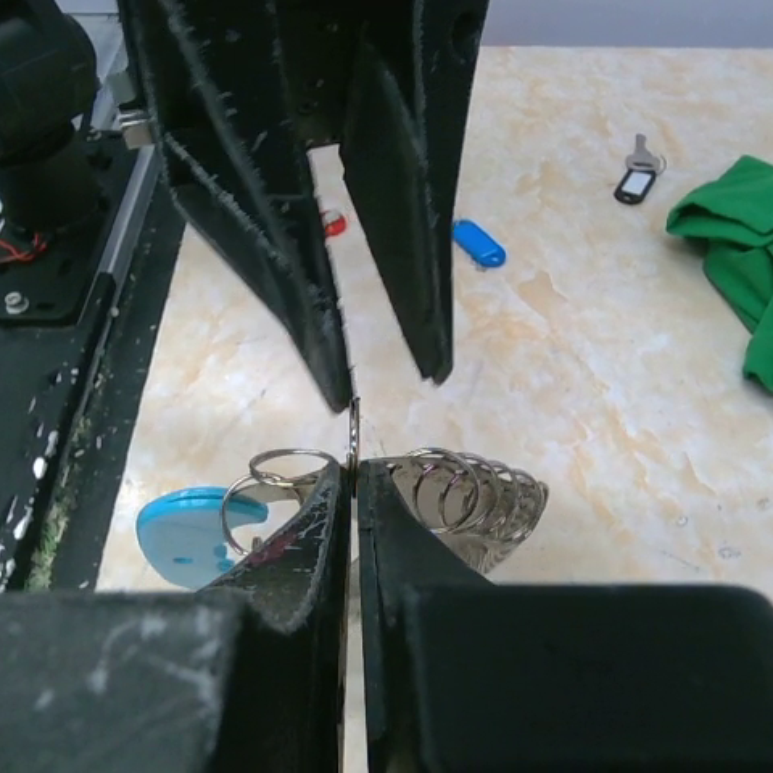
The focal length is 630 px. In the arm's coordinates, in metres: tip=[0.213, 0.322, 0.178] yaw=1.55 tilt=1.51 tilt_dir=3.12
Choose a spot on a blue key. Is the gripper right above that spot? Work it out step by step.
Blue key: at (471, 237)
Where the gripper would land: (352, 656)
Gap right in the image ≈ 0.075 m
Gap up in the image ≈ 0.271 m
Image right, in the arm's axes = (cos(yaw), sin(yaw)) = (cos(1.55), sin(1.55)) = (0.021, 1.000)
Image up, in the arm's axes = (-sin(yaw), cos(yaw)) = (-1.000, 0.021)
Move = gap right × image right + gap up × image up = 0.075 × (0.021, 1.000) + 0.271 × (-1.000, 0.021) = (-0.269, 0.081) m
New position = tip + move = (0.213, 0.322) + (-0.269, 0.081) = (-0.056, 0.403) m
Distance to move = √((-0.269)² + 0.081²) = 0.281 m
Lined up (within 0.02 m)? 0.281 ≥ 0.02, so no
